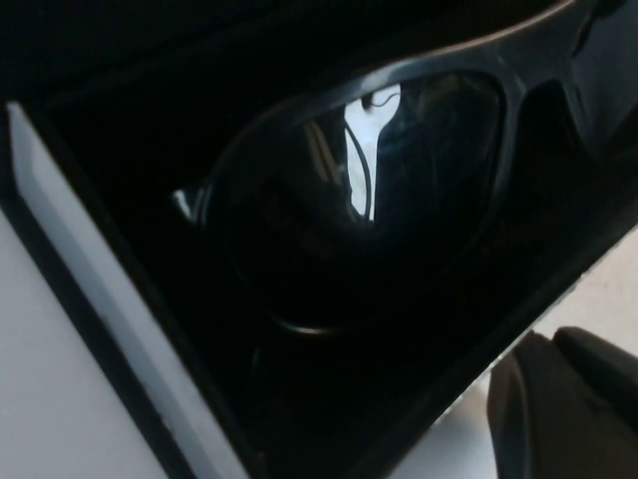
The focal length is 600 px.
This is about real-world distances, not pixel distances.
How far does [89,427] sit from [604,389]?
98mm

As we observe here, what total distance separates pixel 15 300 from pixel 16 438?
0.028 meters

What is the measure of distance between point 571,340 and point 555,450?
40 mm

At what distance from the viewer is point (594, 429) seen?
0.074 m

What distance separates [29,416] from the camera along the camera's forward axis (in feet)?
0.401

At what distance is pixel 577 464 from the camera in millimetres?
66

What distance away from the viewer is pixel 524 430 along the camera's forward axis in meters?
0.098

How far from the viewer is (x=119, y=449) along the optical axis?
127 mm

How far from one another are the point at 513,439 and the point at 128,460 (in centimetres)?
7.7

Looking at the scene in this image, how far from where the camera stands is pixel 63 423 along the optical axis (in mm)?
124

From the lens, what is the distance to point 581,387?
0.087m

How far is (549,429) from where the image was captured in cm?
7.4

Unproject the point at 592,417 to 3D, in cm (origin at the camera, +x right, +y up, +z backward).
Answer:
(3.5, -2.2, -7.8)

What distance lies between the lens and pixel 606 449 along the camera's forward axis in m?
0.069

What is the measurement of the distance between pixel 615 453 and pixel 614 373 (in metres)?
0.026

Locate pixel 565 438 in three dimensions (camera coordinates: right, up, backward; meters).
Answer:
(0.031, -0.023, -0.074)

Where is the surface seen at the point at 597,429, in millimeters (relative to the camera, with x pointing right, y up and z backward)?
(34, -22, -74)
